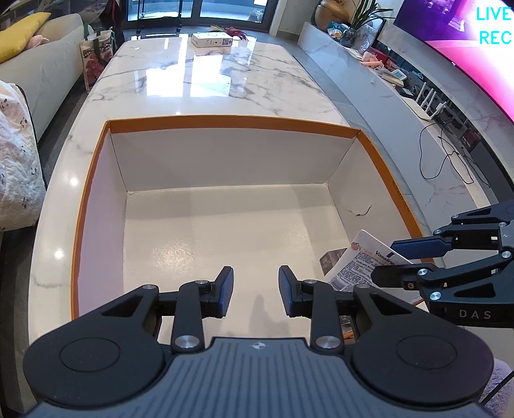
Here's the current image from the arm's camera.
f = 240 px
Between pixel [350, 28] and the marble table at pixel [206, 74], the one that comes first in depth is the marble table at pixel [206, 74].
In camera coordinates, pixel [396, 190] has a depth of 236 millimetres.
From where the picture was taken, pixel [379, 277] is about 166 millimetres away.
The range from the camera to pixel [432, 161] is 961 millimetres.
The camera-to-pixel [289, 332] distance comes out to 239 millimetres.
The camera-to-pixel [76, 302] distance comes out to 110 millimetres.
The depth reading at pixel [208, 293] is 100 millimetres.
